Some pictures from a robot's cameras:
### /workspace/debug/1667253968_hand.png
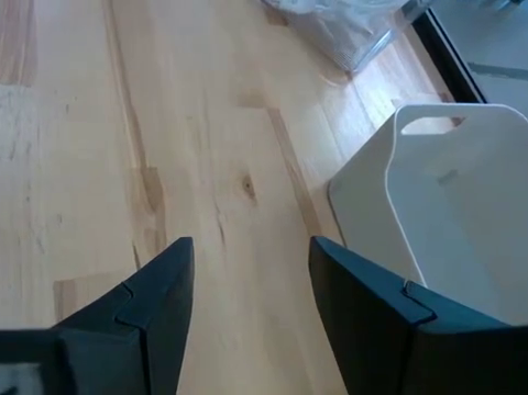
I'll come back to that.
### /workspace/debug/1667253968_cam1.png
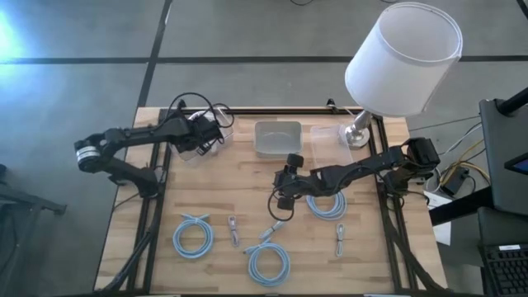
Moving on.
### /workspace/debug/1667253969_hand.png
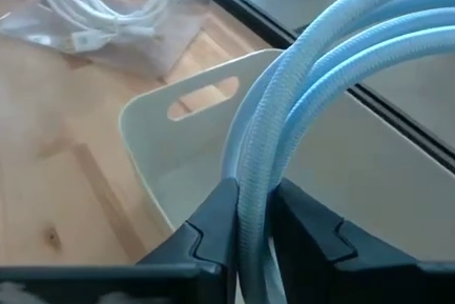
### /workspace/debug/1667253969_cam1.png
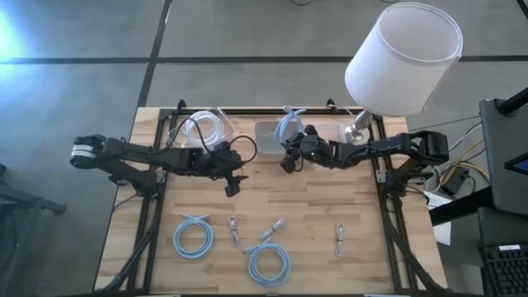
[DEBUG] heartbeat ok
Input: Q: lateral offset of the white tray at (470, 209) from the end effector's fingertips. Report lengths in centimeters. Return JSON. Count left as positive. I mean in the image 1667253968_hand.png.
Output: {"left_cm": -19.2}
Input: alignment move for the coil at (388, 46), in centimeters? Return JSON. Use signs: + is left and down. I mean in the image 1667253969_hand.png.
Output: {"left_cm": -3.3, "down_cm": -4.7}
